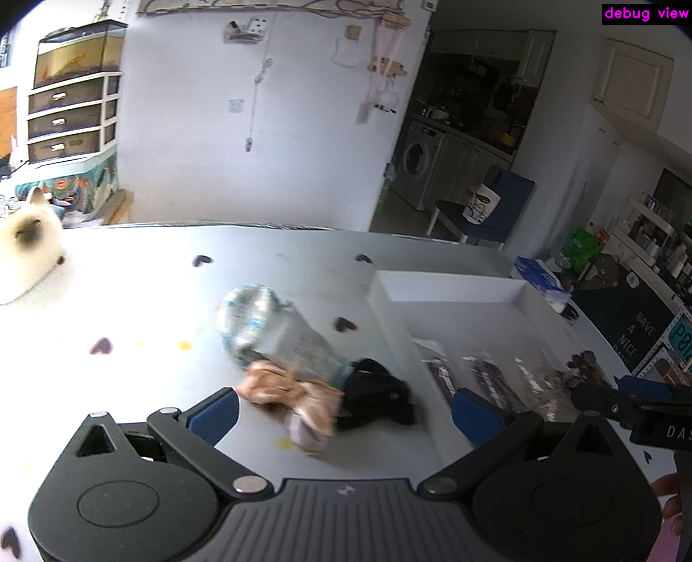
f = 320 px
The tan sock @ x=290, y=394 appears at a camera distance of 27.7 cm.
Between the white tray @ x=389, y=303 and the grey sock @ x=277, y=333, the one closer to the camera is the grey sock.
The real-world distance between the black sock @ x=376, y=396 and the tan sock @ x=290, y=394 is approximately 7.9 cm.
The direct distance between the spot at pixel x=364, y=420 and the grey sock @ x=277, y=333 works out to 11.9 cm.
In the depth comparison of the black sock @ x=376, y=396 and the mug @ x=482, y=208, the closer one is the black sock.
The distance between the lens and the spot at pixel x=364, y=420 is 29.8 cm.
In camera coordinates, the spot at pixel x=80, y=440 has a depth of 6.4 cm.
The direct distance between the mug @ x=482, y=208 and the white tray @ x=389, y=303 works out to 160.4 cm.
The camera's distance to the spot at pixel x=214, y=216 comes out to 127.9 cm.
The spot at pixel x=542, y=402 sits 34.2 cm from the camera.
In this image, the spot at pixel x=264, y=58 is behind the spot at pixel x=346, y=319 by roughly 46.3 cm.
